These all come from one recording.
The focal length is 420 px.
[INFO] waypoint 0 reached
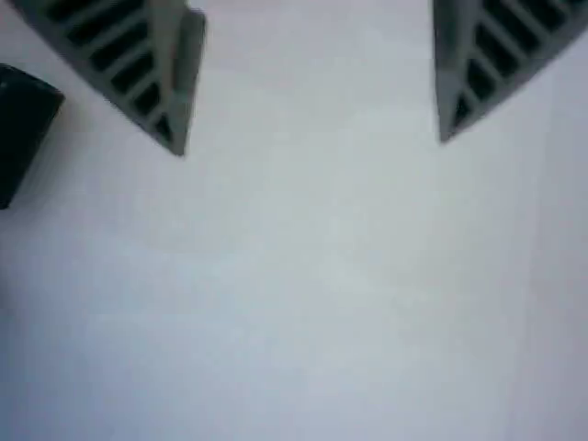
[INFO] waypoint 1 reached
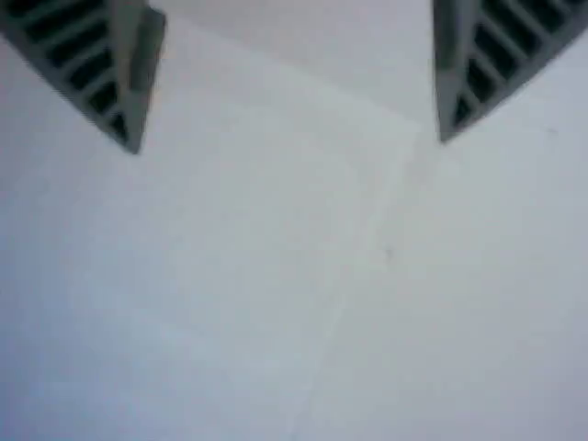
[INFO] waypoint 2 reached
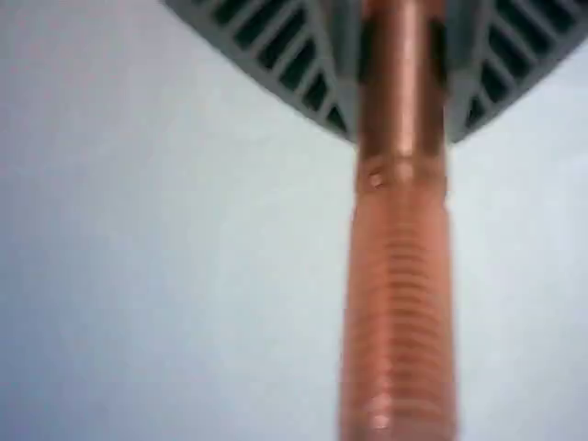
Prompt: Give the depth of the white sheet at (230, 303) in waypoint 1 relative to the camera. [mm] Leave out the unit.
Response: 205

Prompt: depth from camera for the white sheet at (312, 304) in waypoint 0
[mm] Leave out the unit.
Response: 244

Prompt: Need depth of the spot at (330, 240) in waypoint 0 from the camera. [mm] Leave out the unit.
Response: 247

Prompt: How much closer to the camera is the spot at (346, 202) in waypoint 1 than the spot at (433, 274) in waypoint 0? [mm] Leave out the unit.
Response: 43

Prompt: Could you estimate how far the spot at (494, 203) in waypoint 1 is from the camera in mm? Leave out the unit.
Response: 192

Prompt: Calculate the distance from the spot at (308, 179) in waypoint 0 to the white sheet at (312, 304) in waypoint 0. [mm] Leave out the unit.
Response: 74

